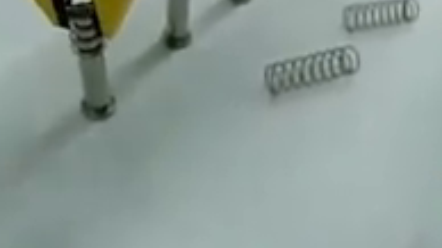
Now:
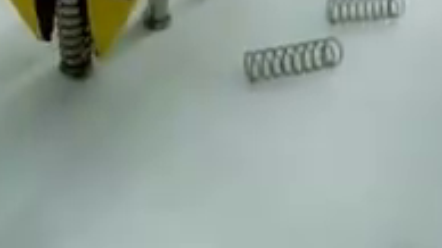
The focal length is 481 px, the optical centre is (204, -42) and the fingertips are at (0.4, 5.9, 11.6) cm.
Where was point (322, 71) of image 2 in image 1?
[341, 79]
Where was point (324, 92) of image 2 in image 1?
[342, 101]
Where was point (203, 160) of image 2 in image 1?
[227, 175]
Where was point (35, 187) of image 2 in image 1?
[54, 212]
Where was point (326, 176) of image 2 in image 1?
[347, 184]
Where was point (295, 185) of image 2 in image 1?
[316, 195]
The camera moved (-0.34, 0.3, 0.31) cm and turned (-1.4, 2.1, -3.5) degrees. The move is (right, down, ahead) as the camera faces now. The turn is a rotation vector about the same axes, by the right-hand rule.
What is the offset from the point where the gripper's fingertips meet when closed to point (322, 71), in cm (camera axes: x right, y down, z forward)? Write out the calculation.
In image 1: (341, 79)
Lens distortion: too large to triangulate
Depth ≈ 24.8 cm
Right of the camera ≈ 6.3 cm
Down from the camera ≈ 6.1 cm
Offset = (right, down, depth) − fingertips = (6.3, 6.1, 24.8) − (0.4, 5.9, 11.6) = (5.9, 0.2, 13.2) cm
Between the fingers? no
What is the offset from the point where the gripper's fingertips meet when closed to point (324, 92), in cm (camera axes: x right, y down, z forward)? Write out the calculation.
In image 1: (342, 101)
Lens distortion: too large to triangulate
Depth ≈ 23.5 cm
Right of the camera ≈ 6.2 cm
Down from the camera ≈ 6.9 cm
Offset = (right, down, depth) − fingertips = (6.2, 6.9, 23.5) − (0.4, 5.9, 11.6) = (5.8, 1.0, 11.9) cm
Between the fingers? no
